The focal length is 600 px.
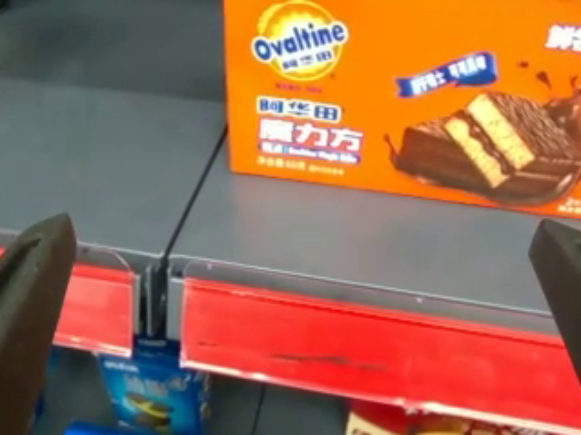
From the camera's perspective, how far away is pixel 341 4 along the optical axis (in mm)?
227

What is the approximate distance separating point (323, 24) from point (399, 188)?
0.083m

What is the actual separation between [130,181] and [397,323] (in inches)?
5.62

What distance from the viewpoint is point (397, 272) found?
9.53 inches

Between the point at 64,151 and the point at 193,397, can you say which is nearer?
the point at 64,151

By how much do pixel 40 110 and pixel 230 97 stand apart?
0.449 ft

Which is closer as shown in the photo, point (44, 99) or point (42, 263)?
point (42, 263)

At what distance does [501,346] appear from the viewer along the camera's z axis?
230 mm

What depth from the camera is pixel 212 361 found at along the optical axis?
0.246 meters

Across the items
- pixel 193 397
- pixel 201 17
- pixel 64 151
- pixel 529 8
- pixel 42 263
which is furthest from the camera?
pixel 193 397

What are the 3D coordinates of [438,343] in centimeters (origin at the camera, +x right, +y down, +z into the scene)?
(5.7, 4.9, 23.3)

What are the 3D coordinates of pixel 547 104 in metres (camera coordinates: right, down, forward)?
(0.100, -0.044, 0.239)

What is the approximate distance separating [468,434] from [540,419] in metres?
0.379

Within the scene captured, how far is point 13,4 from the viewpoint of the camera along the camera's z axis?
17.62 inches

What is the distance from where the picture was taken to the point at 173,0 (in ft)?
1.503

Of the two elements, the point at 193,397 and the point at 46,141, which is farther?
the point at 193,397

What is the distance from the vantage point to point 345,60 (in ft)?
0.790

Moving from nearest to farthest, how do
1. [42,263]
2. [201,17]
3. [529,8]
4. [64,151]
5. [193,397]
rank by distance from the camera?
[42,263] < [529,8] < [64,151] < [201,17] < [193,397]

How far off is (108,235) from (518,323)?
172mm

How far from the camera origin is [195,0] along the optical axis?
0.458m

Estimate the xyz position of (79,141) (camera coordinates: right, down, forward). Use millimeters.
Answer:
(-111, -40, 311)

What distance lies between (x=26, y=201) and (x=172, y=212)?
69 mm

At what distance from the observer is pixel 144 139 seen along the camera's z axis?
1.030ft
